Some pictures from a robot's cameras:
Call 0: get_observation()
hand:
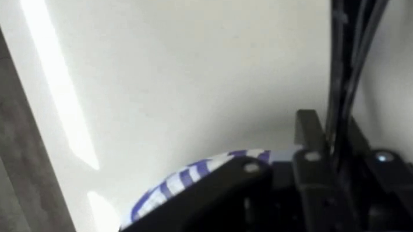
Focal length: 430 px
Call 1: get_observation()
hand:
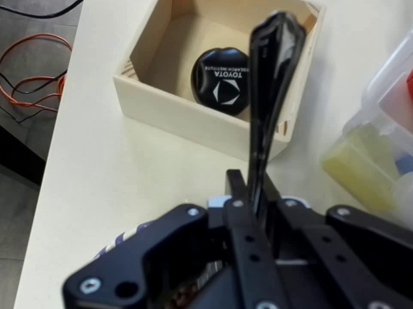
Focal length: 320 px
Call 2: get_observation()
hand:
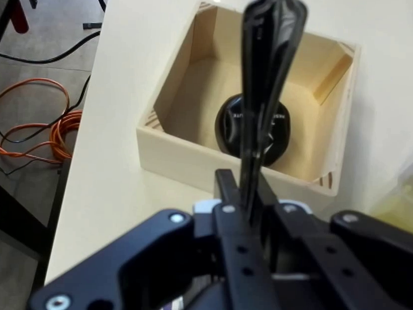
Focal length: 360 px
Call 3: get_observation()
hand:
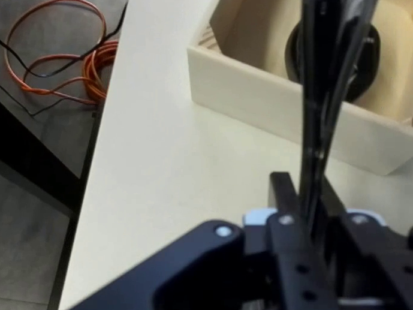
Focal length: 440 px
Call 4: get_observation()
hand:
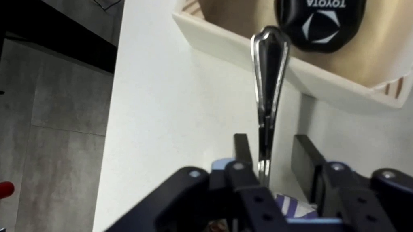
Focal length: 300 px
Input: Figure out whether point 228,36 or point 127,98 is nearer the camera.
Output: point 228,36
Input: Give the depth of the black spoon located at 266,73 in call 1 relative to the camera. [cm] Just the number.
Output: 13.5
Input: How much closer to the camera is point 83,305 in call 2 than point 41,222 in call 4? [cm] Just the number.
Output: 108.2
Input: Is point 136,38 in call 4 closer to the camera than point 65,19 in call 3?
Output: Yes
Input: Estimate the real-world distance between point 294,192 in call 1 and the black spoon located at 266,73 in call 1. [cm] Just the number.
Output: 16.5
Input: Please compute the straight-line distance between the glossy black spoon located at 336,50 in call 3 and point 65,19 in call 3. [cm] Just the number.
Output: 131.2
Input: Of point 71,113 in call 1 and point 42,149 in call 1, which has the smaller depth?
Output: point 71,113 in call 1
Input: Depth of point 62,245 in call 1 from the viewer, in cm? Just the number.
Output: 23.8
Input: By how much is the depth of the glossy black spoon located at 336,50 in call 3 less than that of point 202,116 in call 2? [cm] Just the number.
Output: 18.3
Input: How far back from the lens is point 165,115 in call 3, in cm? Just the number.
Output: 28.7
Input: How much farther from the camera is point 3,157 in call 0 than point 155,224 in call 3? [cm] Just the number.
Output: 102.9
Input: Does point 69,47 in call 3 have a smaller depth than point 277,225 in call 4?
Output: No
